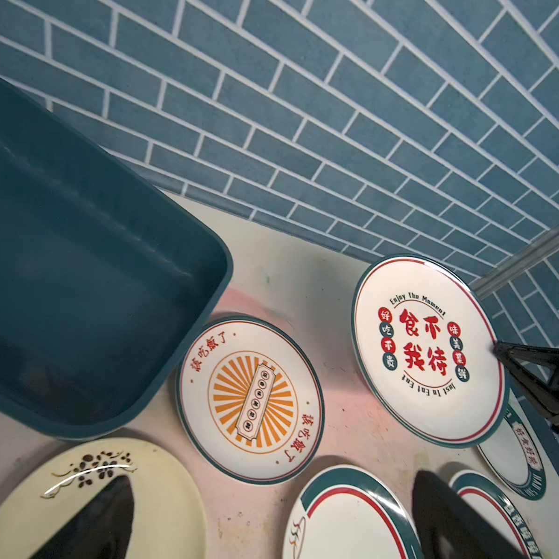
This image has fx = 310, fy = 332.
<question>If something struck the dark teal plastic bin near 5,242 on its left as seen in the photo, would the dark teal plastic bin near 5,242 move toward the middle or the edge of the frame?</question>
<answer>the middle</answer>
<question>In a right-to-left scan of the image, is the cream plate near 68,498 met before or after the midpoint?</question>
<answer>after</answer>
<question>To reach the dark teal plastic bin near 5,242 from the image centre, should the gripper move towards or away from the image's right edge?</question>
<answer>away from</answer>
